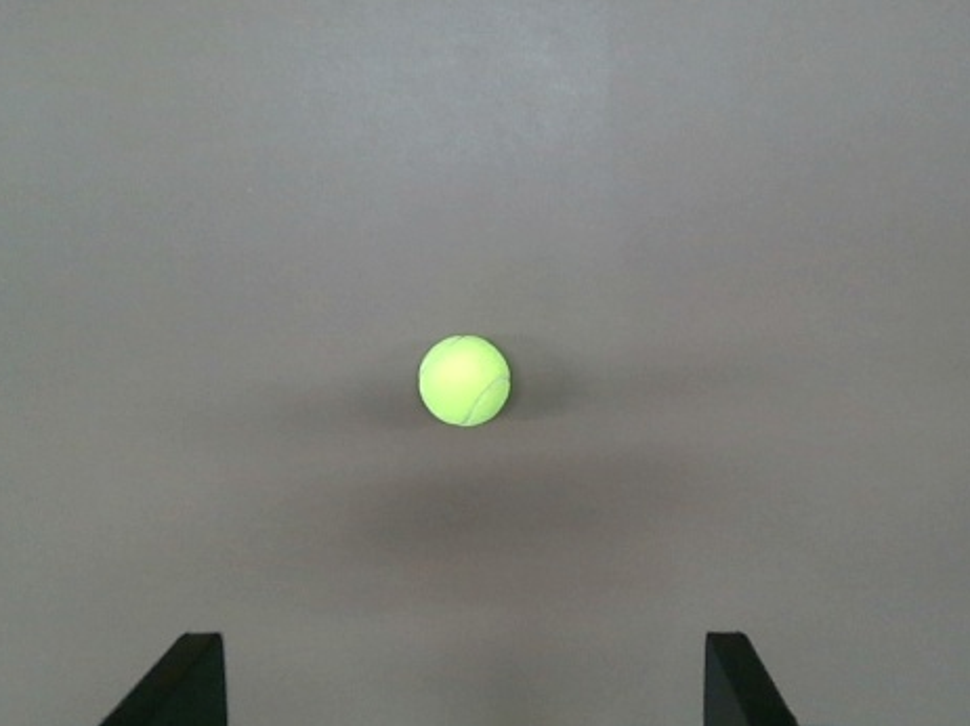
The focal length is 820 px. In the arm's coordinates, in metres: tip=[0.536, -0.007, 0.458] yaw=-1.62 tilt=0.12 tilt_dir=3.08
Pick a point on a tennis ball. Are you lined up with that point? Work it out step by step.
Tennis ball: at (462, 372)
Spot straight below the gripper: (506, 295)
Error right in the picture ≈ -0.031 m
Error up in the picture ≈ -0.048 m
Picture right, in the arm's axes = (cos(yaw), sin(yaw)) = (cos(-1.62), sin(-1.62)) = (-0.049, -0.999)
Picture up, in the arm's axes = (-sin(yaw), cos(yaw)) = (0.999, -0.049)
Move = error right · picture right + error up · picture up = -0.031 · (-0.049, -0.999) + (-0.048) · (0.999, -0.049) = (-0.046, 0.033) m
Target = tip + move = (0.536, -0.007) + (-0.046, 0.033) = (0.490, 0.026) m
Length of the move = √((-0.046)² + 0.033²) = 0.057 m
Lined up (within 0.02 m)? 0.057 ≥ 0.02, so no
